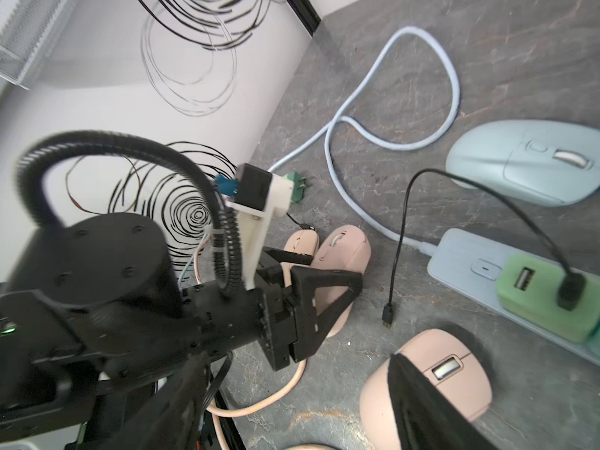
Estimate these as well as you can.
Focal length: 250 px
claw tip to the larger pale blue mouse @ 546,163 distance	0.223 m
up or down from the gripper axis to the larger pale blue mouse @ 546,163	up
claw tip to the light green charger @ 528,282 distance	0.132 m
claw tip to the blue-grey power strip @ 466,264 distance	0.169 m
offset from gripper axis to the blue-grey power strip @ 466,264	right: 0.131 m, down: 0.028 m
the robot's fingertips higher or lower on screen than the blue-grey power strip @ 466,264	lower
